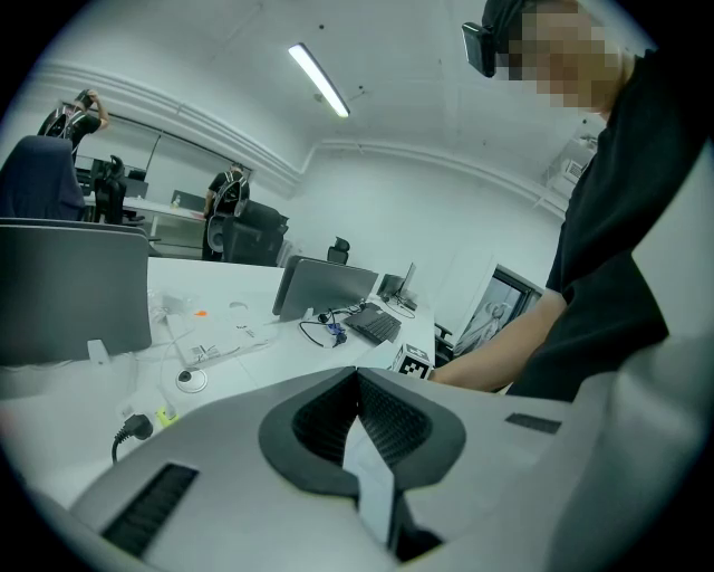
Say whether pixel (473, 354) sits closer to the lens than pixel (434, 315) does.
a. Yes
b. No
-> a
Let me check the distance from pixel (251, 198) to pixel (431, 172).
a. 203 cm
b. 548 cm
c. 334 cm
d. 902 cm
-> c
So how far is pixel (434, 315) from pixel (349, 146)?
a. 688 cm
b. 331 cm
-> b
